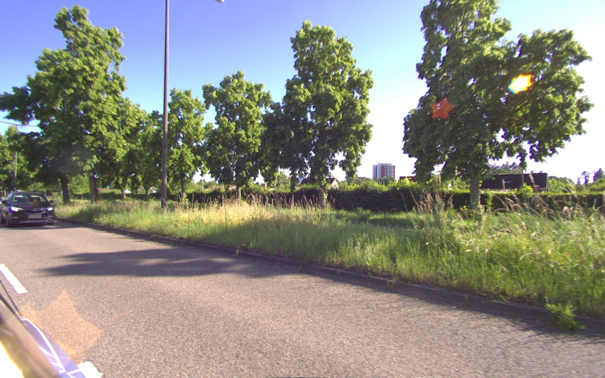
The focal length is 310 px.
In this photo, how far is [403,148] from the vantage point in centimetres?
2366

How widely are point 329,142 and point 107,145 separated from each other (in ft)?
56.8

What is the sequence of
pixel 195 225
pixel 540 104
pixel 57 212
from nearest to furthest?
pixel 195 225
pixel 540 104
pixel 57 212

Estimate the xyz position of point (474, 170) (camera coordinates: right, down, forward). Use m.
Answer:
(10.10, -0.97, 17.99)

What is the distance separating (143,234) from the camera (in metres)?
10.9

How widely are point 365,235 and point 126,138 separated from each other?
22035 mm

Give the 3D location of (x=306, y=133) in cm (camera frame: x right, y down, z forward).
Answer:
(69, -423, 2513)

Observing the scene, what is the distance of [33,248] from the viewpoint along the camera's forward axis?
9.10 m

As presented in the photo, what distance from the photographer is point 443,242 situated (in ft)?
17.5

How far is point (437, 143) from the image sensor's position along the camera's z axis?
17.7 meters

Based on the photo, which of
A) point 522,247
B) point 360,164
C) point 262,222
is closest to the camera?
point 522,247

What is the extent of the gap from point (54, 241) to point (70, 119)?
1395cm

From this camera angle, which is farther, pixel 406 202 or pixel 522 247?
pixel 406 202

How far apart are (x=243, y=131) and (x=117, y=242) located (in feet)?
73.2

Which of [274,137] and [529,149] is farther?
[274,137]

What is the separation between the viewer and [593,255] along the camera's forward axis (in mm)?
4355

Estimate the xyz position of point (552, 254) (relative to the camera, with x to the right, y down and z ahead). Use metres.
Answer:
(3.46, 0.88, 4.27)

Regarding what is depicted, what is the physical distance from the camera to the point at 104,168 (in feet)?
72.8

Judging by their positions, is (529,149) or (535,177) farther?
(535,177)

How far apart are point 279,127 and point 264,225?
16.1 metres

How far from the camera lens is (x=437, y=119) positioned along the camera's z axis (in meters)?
17.9

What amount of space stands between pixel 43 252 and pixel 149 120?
48.5 metres

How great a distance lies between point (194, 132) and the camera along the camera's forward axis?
133 feet
